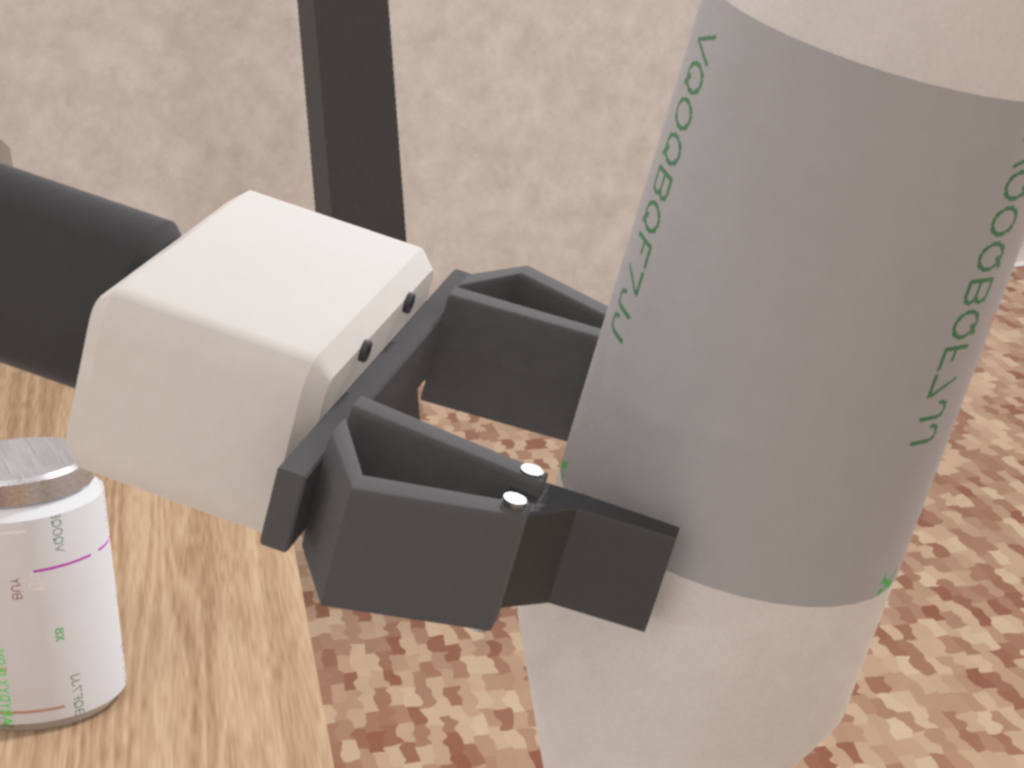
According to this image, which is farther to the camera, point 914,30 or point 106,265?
point 106,265

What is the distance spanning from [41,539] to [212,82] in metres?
3.73

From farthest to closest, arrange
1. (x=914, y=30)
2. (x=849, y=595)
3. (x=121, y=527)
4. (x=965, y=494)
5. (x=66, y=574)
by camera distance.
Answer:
1. (x=965, y=494)
2. (x=121, y=527)
3. (x=66, y=574)
4. (x=849, y=595)
5. (x=914, y=30)

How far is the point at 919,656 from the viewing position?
3.34 metres

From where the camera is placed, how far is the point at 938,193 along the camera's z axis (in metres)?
0.41

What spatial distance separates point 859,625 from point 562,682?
63 mm

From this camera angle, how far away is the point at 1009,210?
0.42m

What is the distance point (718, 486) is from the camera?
43.5cm

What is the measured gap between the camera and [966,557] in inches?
147.15

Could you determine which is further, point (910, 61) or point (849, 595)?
point (849, 595)

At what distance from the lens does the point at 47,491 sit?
1094 millimetres

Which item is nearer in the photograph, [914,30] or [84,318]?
[914,30]

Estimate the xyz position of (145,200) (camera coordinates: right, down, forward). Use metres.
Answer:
(-0.784, -0.392, 4.717)

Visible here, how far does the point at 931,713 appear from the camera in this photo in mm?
3140

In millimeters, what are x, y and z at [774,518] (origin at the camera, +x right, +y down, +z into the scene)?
(52, 27, 436)

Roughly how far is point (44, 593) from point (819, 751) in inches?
82.27

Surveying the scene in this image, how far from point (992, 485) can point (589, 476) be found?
3745 millimetres

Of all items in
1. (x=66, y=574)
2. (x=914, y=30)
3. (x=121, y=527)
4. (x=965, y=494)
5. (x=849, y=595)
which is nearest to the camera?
(x=914, y=30)

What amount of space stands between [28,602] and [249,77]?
3761 mm

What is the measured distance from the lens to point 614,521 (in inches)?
17.12

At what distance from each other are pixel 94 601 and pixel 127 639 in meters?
0.12

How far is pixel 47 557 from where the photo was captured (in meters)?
1.10

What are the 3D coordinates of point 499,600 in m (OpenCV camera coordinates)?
(-0.002, 0.042, 0.429)
